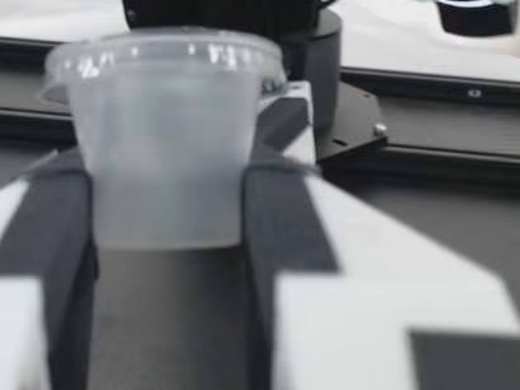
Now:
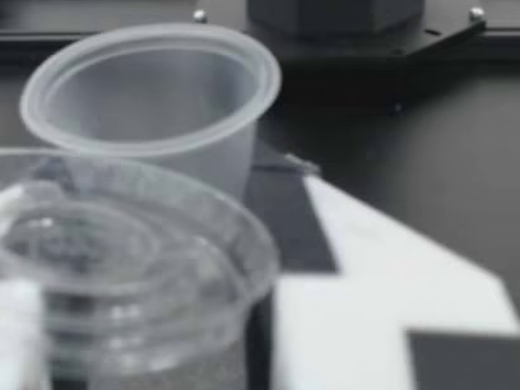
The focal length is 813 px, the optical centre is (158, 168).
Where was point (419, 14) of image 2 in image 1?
[329, 125]
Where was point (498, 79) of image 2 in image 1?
[396, 190]
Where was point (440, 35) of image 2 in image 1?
[347, 145]
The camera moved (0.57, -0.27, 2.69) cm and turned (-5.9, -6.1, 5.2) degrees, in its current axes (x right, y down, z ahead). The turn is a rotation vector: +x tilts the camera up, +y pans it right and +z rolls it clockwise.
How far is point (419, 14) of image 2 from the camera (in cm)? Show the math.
Same point in image 1: (329, 125)
Lens distortion: small
Corrected for the turn = (329, 125) rotated by (5.9, 6.1, -5.2) degrees = (416, 18)
Disparity in y = 18 - 14 = 4 px, too small to triangulate
Estimated depth ≈ 53.3 cm
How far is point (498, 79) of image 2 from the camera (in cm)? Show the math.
Same point in image 1: (396, 190)
Lens distortion: small
Corrected for the turn = (396, 190) rotated by (5.9, 6.1, -5.2) degrees = (492, 79)
Disparity in x = 492 - 498 = -6 px, too small to triangulate
Estimated depth ≈ 52.0 cm
